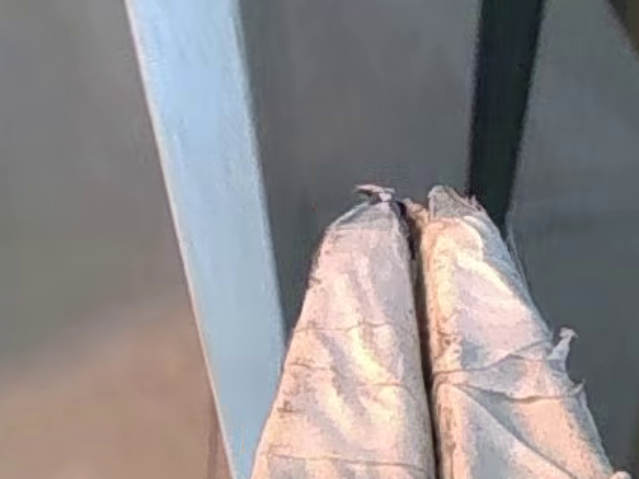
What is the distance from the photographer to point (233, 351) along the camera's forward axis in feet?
1.535

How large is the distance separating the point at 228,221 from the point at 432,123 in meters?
0.890

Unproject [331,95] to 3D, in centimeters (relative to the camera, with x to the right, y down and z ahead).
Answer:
(1.8, -19.3, 133.5)

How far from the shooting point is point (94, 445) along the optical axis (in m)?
0.915

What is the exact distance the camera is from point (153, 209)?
3.869 feet

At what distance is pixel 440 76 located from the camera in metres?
1.357

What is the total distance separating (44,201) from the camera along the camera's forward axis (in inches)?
47.33

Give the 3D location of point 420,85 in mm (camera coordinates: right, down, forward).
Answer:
(140, -208, 1341)

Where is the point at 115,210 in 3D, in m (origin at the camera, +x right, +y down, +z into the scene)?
(-0.243, -0.033, 1.177)

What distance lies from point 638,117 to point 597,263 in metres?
0.290

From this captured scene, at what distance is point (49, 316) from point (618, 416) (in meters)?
0.595

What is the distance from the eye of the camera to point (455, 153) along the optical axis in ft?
4.004

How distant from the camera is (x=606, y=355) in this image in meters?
0.960

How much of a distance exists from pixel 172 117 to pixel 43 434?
2.081 feet

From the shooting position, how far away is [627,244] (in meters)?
1.077

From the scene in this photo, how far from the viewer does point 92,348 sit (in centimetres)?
100.9
